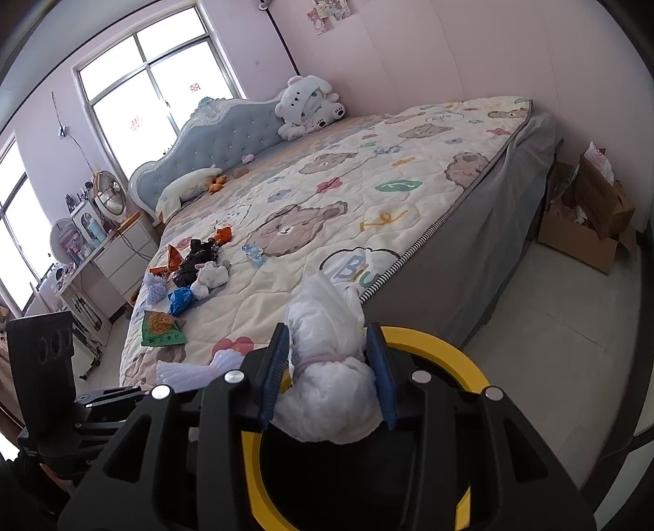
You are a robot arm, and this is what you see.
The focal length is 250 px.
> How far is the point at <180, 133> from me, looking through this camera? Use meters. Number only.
1.806
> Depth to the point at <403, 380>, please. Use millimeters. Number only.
81
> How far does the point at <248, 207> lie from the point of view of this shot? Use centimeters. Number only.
76.9
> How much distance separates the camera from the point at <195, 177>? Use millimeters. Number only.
1722
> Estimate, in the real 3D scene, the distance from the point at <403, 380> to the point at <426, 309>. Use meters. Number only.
0.336
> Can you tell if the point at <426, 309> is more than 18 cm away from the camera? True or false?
True
